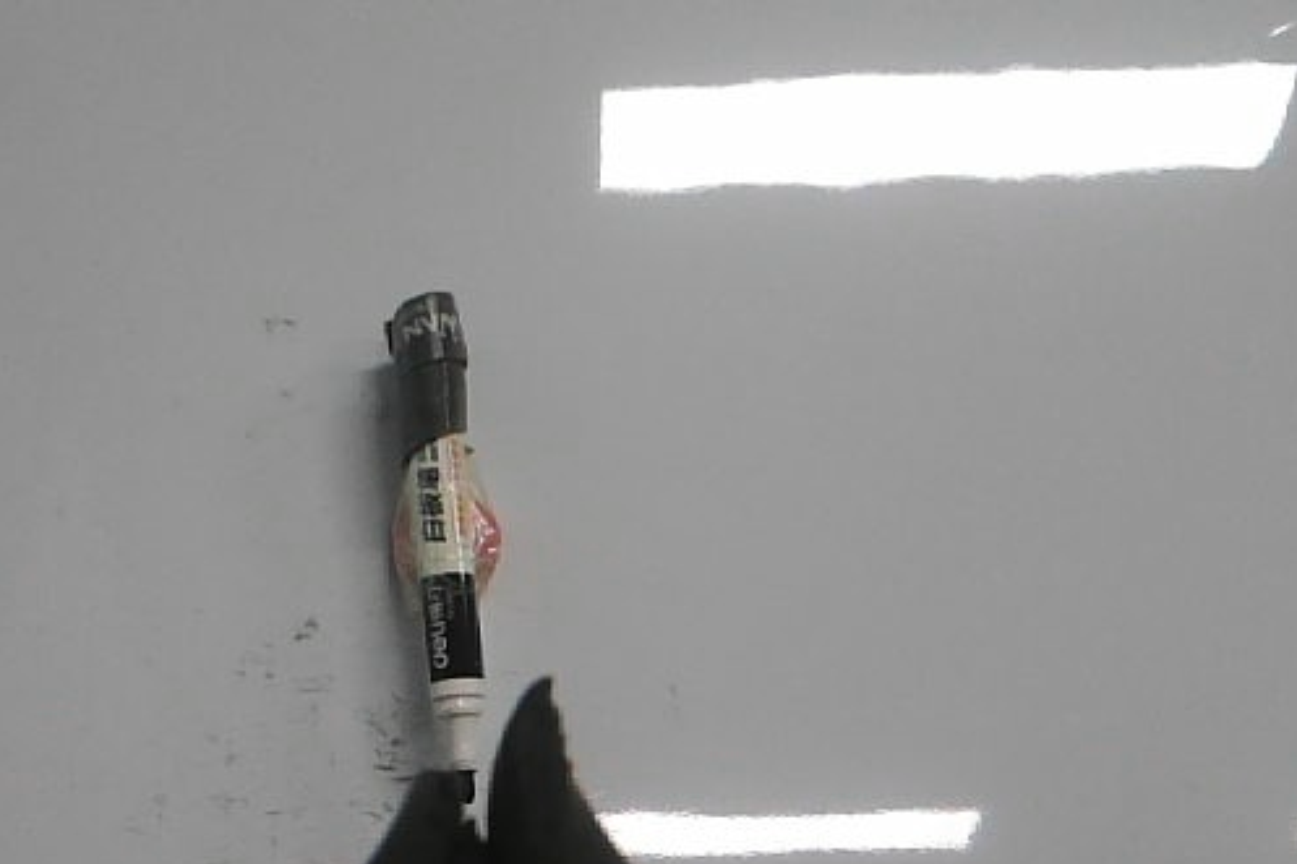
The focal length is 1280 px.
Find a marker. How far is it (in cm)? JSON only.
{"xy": [447, 533], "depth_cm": 33.4}
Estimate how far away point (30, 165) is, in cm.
38.4
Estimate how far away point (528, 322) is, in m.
0.376
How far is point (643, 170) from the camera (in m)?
0.387
